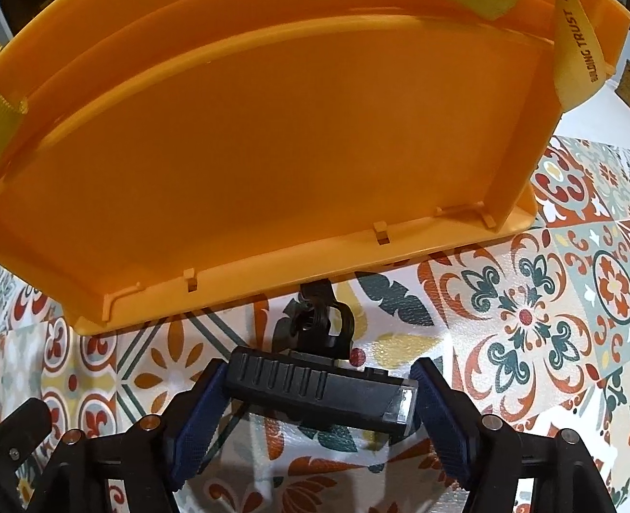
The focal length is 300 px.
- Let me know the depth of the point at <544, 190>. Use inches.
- The camera is 6.5 inches from the point at <544, 190>.
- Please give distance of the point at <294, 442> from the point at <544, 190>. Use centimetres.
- Roughly 22.6 centimetres in a straight line.
